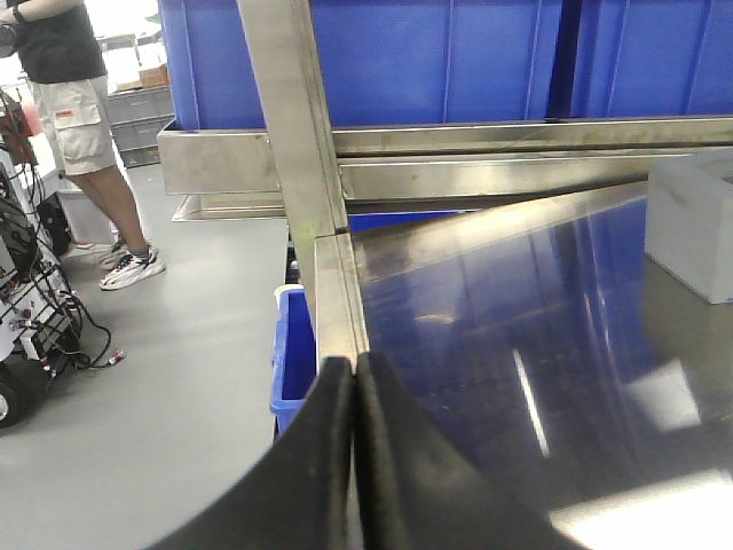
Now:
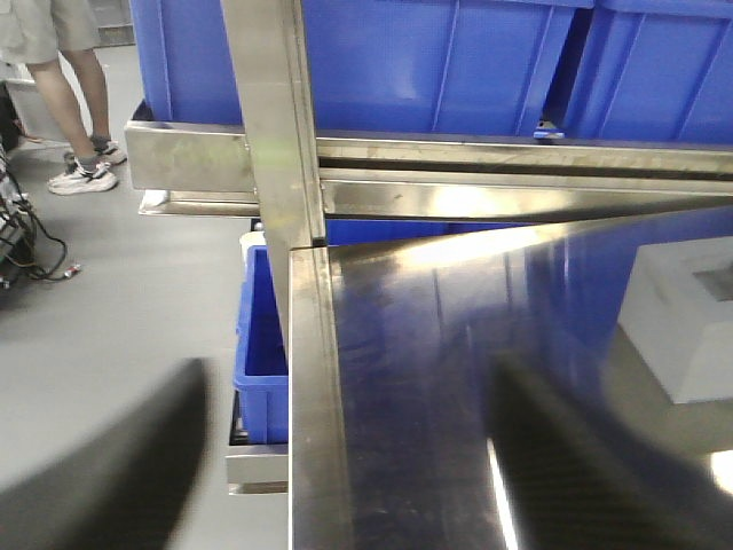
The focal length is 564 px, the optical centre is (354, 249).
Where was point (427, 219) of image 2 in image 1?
[445, 204]
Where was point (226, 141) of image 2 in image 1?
[249, 140]
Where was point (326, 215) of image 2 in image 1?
[347, 206]
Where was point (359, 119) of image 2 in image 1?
[373, 121]
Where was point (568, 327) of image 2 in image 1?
[593, 261]
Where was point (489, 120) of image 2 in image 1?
[497, 112]
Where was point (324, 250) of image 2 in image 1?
[347, 235]
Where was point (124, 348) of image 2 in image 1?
[165, 427]
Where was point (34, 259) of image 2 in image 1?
[81, 348]
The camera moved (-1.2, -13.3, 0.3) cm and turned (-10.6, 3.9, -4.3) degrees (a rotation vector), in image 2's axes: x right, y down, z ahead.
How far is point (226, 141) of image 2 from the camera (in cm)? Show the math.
In image 1: (249, 140)
Lens distortion: small
With the camera's turn undone = (249, 140) rotated by (10.6, -3.9, 4.3) degrees = (215, 14)
Disparity in y = 14 - 141 = -127 px
Pixels from centre = 14 - 249 = -235 px
Depth = (focal length * move down - pixels from centre * move ahead) / disparity = (564 * (-13.3) - (-235) * 0.3) / (-127) = (-7501.2 - (-70.5)) / (-127) = -7430.7 / (-127) = 58.5 cm
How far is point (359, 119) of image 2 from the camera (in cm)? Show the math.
In image 1: (373, 121)
Lens distortion: small
With the camera's turn undone = (373, 121) rotated by (10.6, -3.9, 4.3) degrees = (349, 6)
Disparity in y = 6 - 119 = -113 px
Pixels from centre = 6 - 249 = -243 px
Depth = (focal length * move down - pixels from centre * move ahead) / disparity = (564 * (-13.3) - (-243) * 0.3) / (-113) = (-7501.2 - (-72.9)) / (-113) = -7428.3 / (-113) = 65.7 cm
